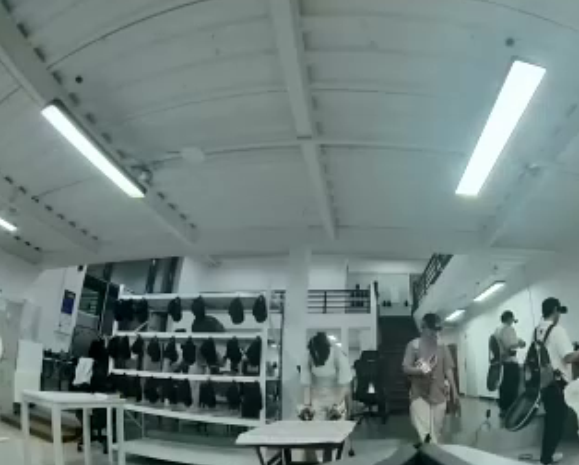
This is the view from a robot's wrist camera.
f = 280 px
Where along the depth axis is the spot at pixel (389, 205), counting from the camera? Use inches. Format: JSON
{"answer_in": 117.2}

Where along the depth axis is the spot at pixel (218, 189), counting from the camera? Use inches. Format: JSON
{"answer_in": 123.5}

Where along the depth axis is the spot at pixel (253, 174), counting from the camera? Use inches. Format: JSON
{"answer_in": 112.8}

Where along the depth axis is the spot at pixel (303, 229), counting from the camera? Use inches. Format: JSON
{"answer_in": 142.4}

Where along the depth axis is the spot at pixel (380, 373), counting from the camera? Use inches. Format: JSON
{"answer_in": 139.3}

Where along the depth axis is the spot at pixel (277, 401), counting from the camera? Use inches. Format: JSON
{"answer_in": 109.7}

